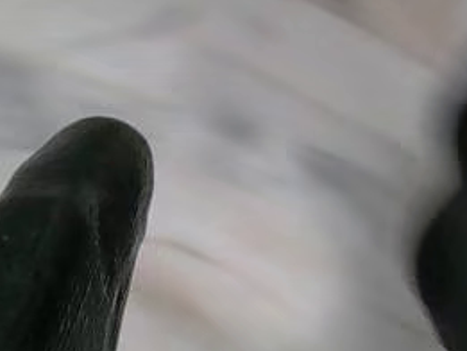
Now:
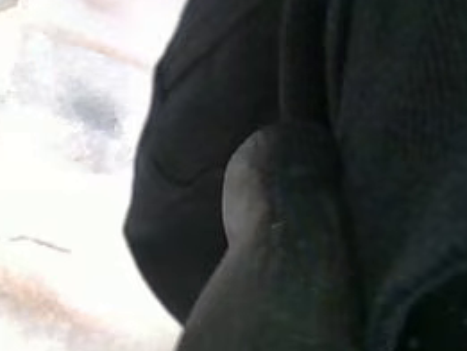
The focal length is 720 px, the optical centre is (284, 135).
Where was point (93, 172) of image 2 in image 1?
[240, 192]
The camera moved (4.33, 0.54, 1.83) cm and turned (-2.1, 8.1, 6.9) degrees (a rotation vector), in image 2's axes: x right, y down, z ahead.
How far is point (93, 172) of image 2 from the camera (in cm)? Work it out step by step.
In image 1: (240, 192)
Lens distortion: small
With the camera's turn undone = (240, 192) rotated by (2.1, -8.1, -6.9) degrees = (142, 177)
Parallax in x = 142 - 93 = 49 px
Pixels from centre = 142 - 284 = -142 px
Depth = (focal length · move right - pixels from centre · move ahead) / parallax = (720 · 4.33 - (-142) · 1.83) / 49 = (3117.6 - (-259.86)) / 49 = 3377.46 / 49 = 68.9 cm
